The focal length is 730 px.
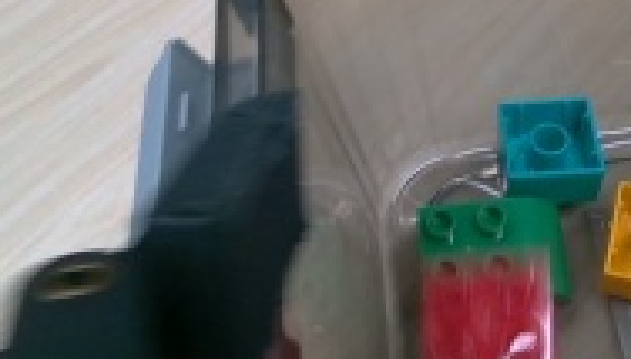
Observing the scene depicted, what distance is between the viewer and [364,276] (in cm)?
22.6

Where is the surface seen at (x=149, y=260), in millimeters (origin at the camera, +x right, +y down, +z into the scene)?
(-16, 8, 75)

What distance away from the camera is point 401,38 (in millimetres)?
214

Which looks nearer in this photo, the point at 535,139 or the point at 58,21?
the point at 535,139

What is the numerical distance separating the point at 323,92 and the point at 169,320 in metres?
0.12

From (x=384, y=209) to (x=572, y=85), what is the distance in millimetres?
80

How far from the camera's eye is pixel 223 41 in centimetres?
15.5

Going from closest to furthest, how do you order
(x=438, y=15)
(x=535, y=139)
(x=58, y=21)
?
(x=438, y=15), (x=535, y=139), (x=58, y=21)

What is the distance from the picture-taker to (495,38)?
221 mm

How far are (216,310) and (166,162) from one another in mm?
92

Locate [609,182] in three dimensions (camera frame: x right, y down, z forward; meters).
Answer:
(0.105, 0.002, 0.250)

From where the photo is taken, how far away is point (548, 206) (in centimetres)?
23.1

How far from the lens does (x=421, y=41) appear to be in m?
0.22

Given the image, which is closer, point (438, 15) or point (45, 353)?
point (45, 353)

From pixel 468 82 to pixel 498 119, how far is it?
0.061 feet

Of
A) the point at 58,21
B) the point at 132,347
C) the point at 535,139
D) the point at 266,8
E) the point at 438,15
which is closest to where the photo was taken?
the point at 132,347

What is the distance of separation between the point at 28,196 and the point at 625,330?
22.8 centimetres

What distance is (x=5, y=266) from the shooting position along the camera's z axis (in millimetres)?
293

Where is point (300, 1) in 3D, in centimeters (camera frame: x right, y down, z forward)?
(-0.3, -4.4, 17.8)

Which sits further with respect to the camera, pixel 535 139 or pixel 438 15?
pixel 535 139

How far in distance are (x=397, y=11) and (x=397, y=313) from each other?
0.334 ft

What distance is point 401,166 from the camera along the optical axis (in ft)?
0.88

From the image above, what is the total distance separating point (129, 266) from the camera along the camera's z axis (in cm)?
7.3
